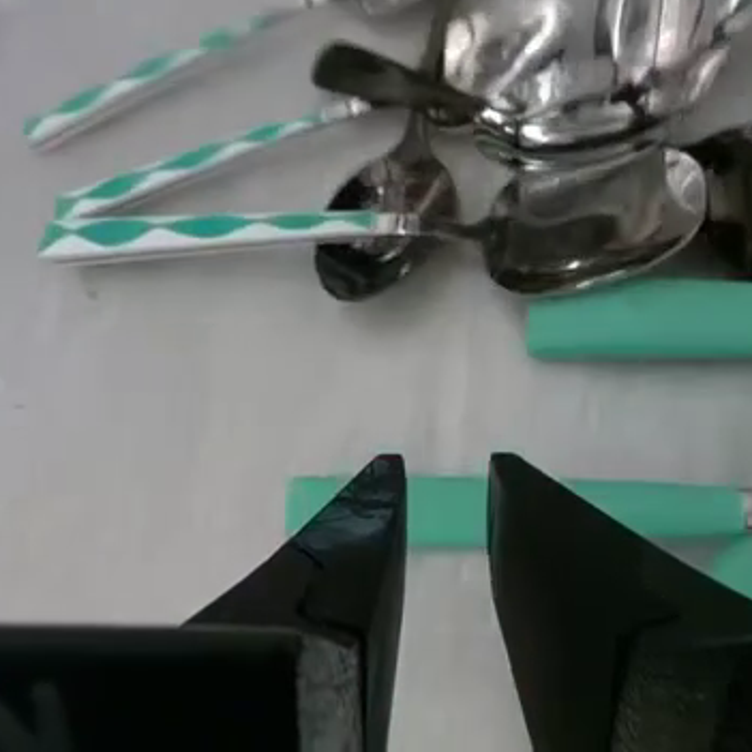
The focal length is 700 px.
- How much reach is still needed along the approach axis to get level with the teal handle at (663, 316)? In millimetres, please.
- Approximately 68 millimetres.
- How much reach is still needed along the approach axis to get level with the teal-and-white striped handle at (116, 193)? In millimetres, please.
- Approximately 141 millimetres.
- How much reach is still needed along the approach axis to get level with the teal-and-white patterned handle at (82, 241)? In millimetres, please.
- Approximately 131 millimetres.
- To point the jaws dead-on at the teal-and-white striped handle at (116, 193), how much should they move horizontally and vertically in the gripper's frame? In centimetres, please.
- 9.7 centimetres to the left and 3.3 centimetres up.
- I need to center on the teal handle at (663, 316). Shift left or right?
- Right.
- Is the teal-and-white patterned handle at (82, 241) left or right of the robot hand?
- Left.
